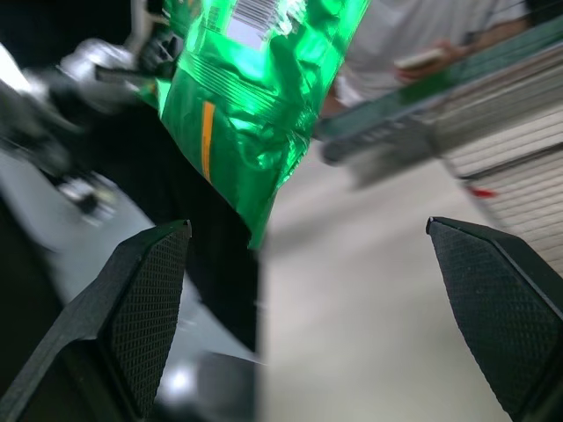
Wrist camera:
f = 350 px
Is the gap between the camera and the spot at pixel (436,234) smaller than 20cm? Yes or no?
Yes.
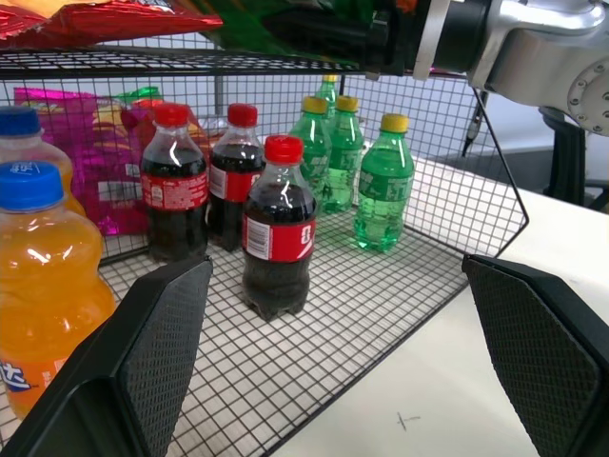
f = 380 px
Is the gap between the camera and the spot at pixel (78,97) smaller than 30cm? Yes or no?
No.
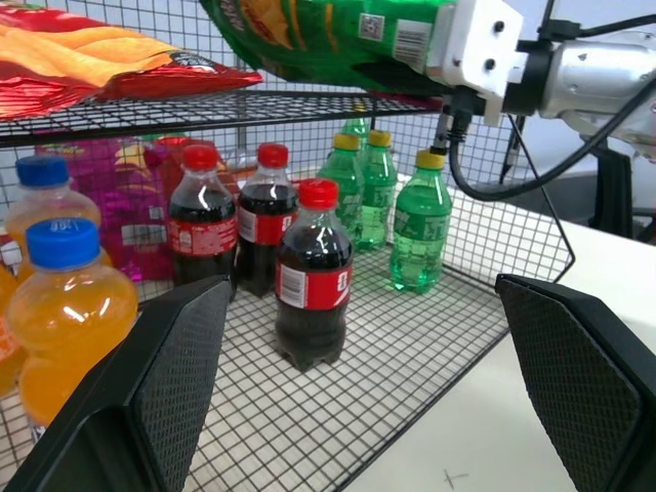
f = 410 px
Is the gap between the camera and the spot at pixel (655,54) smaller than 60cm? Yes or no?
Yes.
